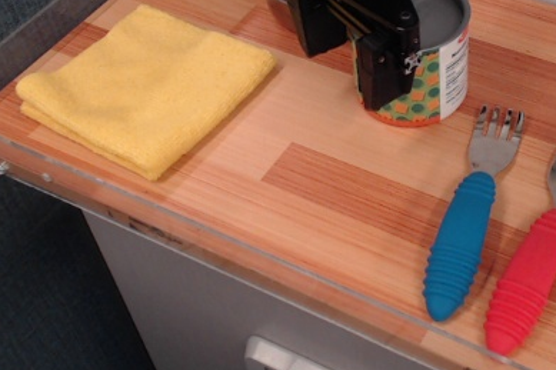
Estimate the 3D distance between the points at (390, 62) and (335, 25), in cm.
7.3
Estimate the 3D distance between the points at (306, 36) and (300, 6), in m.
0.020
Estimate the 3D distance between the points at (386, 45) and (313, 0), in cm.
6.9
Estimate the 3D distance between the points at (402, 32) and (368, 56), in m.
0.023
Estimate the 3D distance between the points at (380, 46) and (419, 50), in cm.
1.8
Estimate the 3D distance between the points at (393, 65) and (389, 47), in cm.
1.2
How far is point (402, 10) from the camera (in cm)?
39.0
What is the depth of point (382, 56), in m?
0.401
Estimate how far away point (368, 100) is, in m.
0.431
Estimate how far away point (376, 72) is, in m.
0.406
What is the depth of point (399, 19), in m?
0.386
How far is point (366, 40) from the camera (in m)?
0.400
